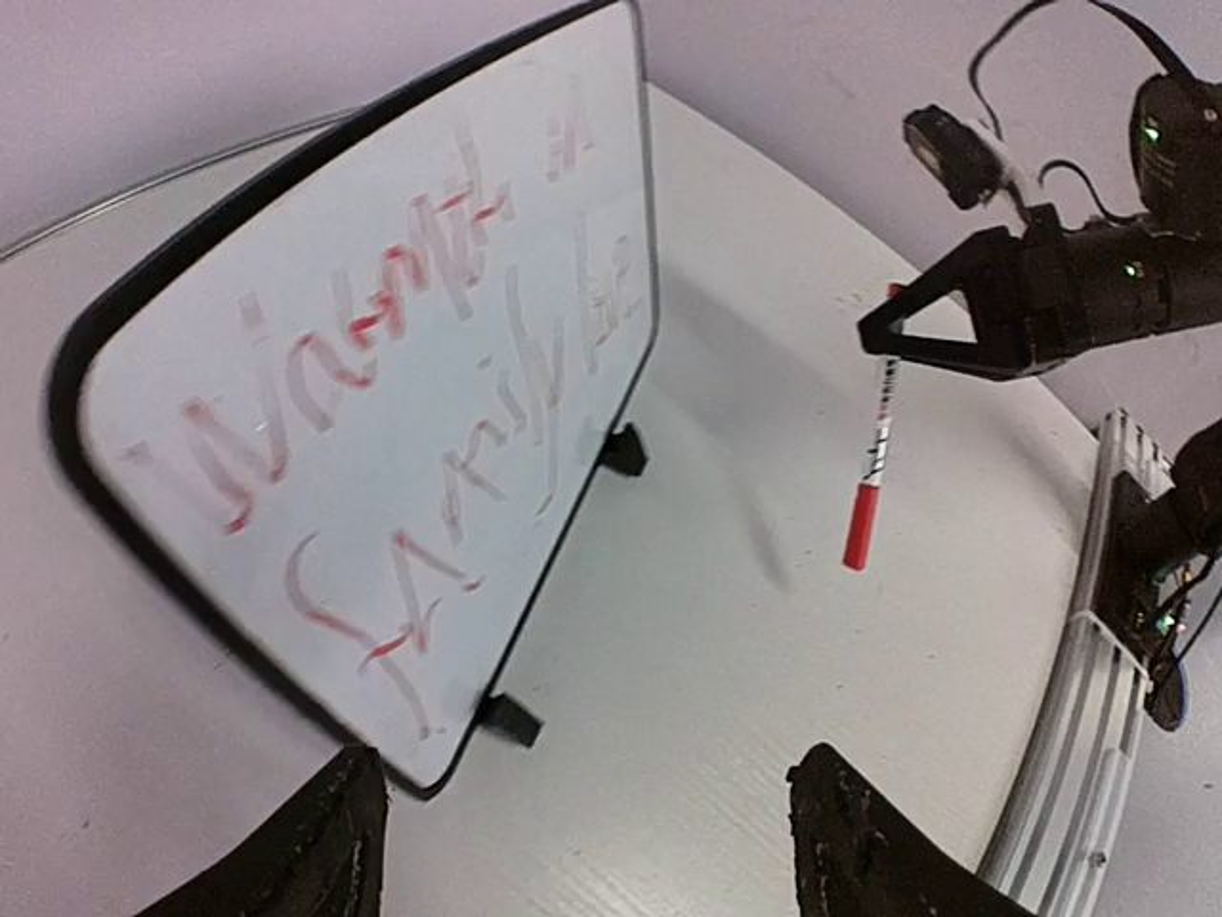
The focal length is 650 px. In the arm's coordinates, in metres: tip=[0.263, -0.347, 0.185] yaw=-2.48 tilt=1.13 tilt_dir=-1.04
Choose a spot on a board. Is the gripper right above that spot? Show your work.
Board: pixel (575, 172)
Going straight down, the gripper lands at: (475, 837)
Offset right in the image ≈ -0.005 m (as if seen from straight overhead; perspective puts the point's pixel right of the landing spot)
Offset up in the image ≈ 0.208 m
Image right, in the arm's axes = (cos(yaw), sin(yaw)) = (cos(-2.48), sin(-2.48)) = (-0.789, -0.614)
Image up, in the arm's axes = (-sin(yaw), cos(yaw)) = (0.614, -0.789)
Move = offset right × image right + offset up × image up = -0.005 × (-0.789, -0.614) + 0.208 × (0.614, -0.789) = (0.132, -0.161) m
Goal = tip + move = (0.263, -0.347) + (0.132, -0.161) = (0.395, -0.508) m
Length of the move = √(0.132² + (-0.161)²) = 0.208 m
Lined up (within 0.02 m)? 0.208 ≥ 0.02, so no
